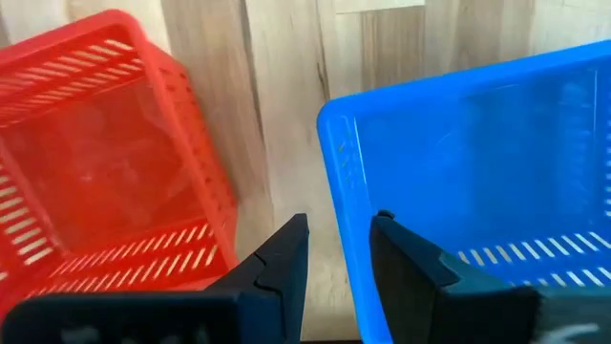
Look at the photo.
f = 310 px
Query: The blue basket located at (470,149) sits toward which compass direction, west or east, if this photo was taken with the camera level and looking north?
Result: east
Query: Suppose a half-photo thumbnail must exclude the part of the top red basket located at (113,181). Which half, right or left, should it show?
Result: right
